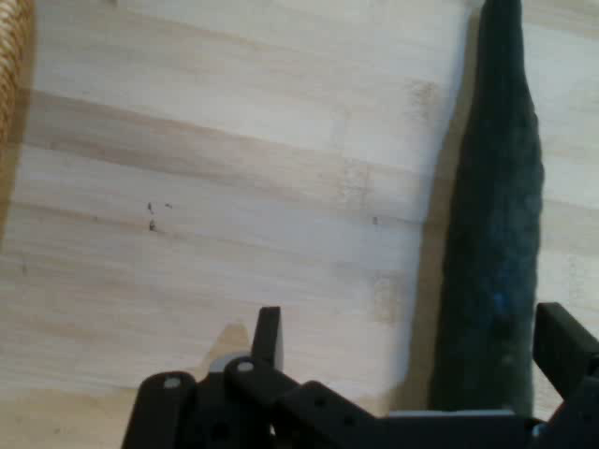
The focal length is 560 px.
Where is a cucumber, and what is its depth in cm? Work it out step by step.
Pixel: (494, 243)
Opposite edges: (450, 202), (541, 210)
Span in pixels = sqrt((541 - 450)^2 + (210 - 202)^2) = 91 px
Actual span ≈ 4.0 cm
Distance = focal length * actual span / span in pixels = 560 * 4.0 / 91 = 24.6 cm
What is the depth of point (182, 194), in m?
0.23
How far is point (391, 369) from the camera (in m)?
0.23
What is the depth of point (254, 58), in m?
0.26
